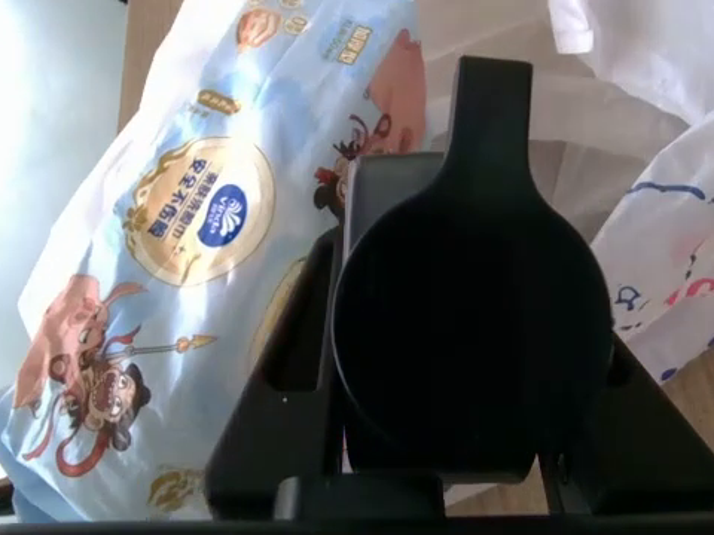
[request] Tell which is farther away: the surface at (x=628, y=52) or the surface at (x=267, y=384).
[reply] surface at (x=628, y=52)
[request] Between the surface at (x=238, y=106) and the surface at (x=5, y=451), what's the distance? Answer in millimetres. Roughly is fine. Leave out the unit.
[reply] 135
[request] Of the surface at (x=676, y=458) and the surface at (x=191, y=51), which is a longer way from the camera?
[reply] surface at (x=191, y=51)
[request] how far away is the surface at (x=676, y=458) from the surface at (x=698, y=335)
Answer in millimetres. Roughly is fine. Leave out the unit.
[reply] 137
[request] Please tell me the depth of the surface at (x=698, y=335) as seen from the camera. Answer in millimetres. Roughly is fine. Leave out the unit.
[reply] 178
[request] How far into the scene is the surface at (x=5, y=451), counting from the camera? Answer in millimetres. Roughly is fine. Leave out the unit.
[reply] 155
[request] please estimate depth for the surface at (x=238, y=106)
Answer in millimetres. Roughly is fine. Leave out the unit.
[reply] 178
